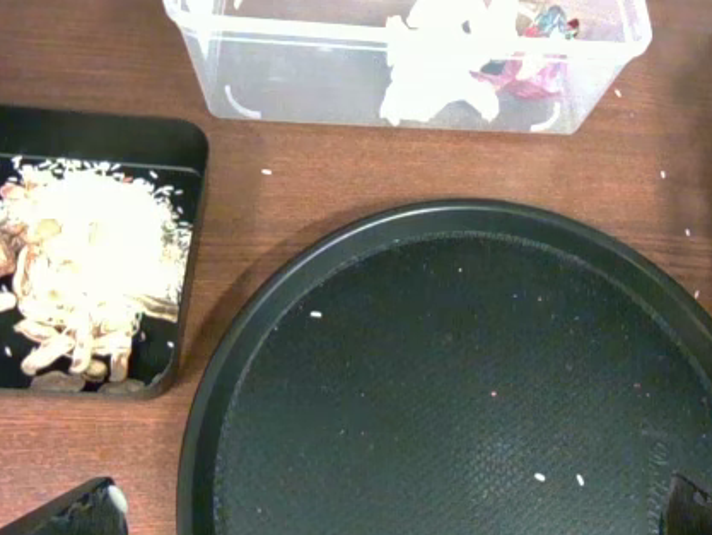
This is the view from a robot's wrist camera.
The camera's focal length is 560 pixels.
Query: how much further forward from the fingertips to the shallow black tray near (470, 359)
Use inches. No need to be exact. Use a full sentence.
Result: Along the gripper's pointing direction, the shallow black tray near (470, 359) lies ahead of the fingertips by 9 in.
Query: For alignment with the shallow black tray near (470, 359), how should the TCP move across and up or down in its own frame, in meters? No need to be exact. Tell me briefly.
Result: The gripper should go 0.05 m right and 0.12 m down.
